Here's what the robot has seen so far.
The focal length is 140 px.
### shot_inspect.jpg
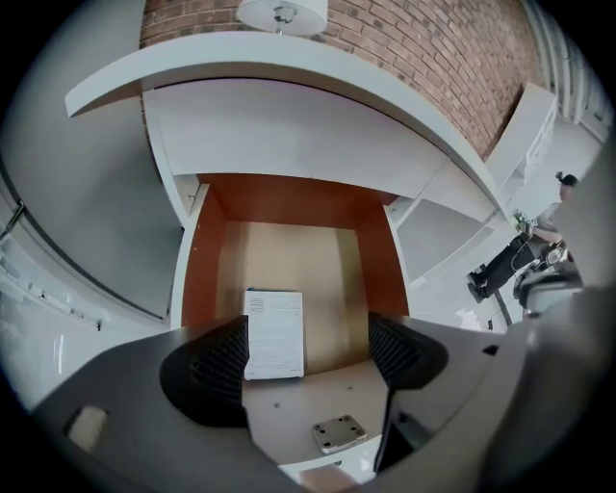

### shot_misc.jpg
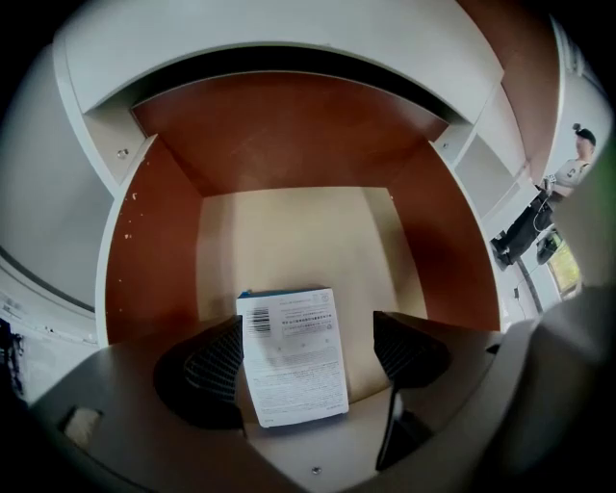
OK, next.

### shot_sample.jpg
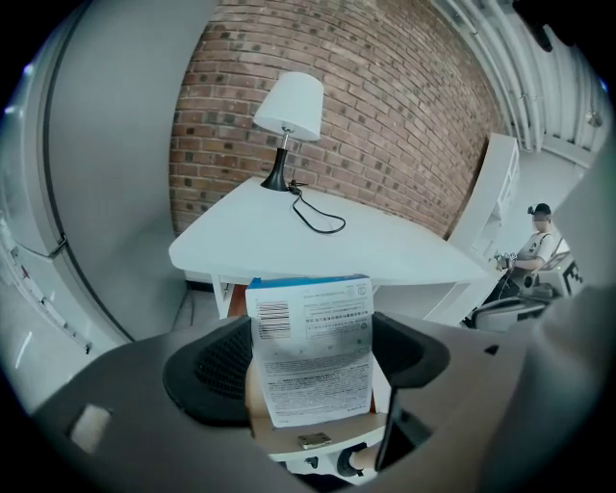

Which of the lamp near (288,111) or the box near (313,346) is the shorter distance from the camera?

box

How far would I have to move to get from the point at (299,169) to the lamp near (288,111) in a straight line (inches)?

13.5

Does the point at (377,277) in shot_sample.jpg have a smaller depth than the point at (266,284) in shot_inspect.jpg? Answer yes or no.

yes

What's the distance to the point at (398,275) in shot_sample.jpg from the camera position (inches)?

8.5

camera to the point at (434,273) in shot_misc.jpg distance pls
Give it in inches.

6.0

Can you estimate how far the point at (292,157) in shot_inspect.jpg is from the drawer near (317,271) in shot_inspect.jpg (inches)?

7.9

